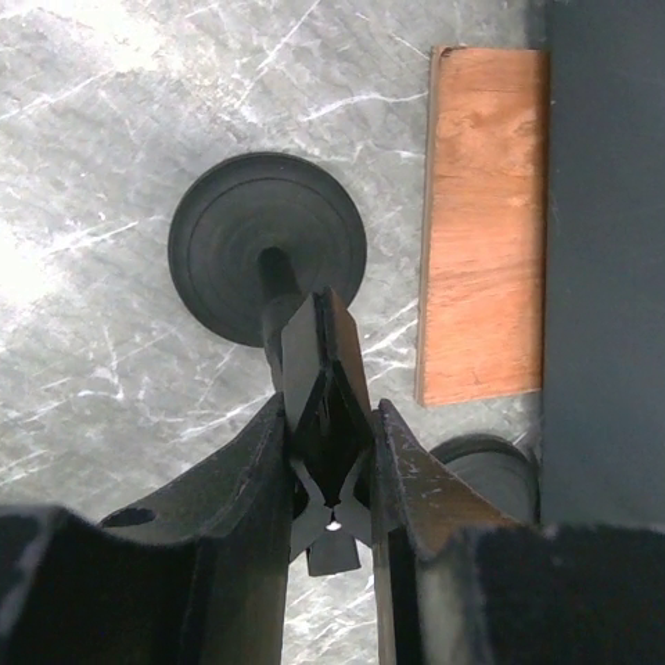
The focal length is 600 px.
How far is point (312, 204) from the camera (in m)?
0.315
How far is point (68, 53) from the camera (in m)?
0.281
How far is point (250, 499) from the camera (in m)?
0.084
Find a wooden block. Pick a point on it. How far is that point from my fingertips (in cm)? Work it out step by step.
Where the fingertips would meet: pixel (338, 406), depth ~ 14.9 cm
Wooden block: pixel (480, 326), depth ~ 39.2 cm
Forward = object depth - fingertip depth = 39.2 - 14.9 = 24.3 cm
Right of the fingertips ~ 8.3 cm
Down from the fingertips ~ -2.4 cm
Straight-line distance = sqrt(forward**2 + right**2 + down**2) = sqrt(24.3**2 + 8.3**2 + (-2.4)**2) = 25.8 cm
